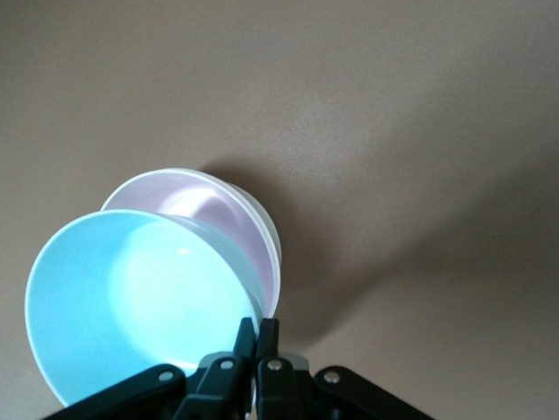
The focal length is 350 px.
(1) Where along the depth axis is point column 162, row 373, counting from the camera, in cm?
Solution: 11.0
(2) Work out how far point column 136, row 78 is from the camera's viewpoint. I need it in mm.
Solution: 251
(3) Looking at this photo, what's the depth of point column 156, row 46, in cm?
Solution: 24.4
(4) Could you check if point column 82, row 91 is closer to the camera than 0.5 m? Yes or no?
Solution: Yes.
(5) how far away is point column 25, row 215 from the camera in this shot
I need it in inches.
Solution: 11.7
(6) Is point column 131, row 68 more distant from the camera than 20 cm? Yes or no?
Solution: Yes.
